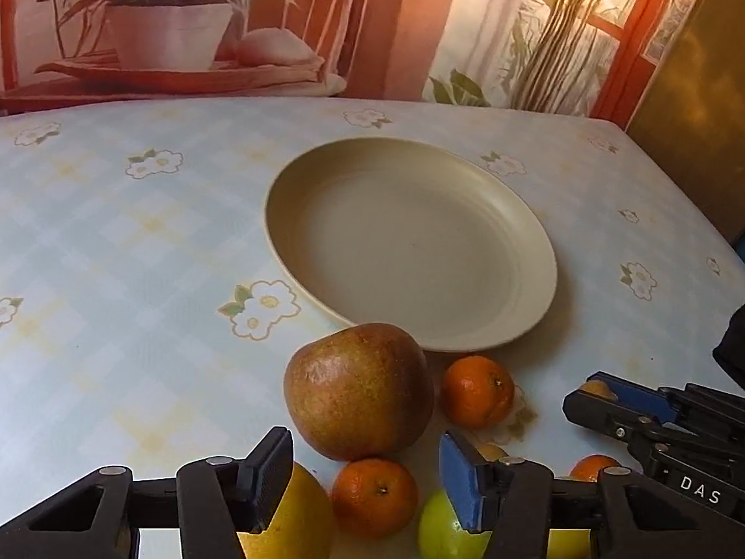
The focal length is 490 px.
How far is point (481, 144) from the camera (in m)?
0.45
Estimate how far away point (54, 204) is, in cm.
29.8
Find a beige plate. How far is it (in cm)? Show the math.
Pixel: (396, 231)
Endpoints: (268, 194), (554, 289)
Apparent size = sqrt((554 - 268)^2 + (289 - 194)^2) = 301 px
Physical size: about 19.7 cm
Depth = focal length * physical size / apparent size = 490 * 19.7 / 301 = 32.1 cm
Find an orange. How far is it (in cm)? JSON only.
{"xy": [374, 496], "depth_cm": 20.0}
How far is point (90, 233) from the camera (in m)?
0.29
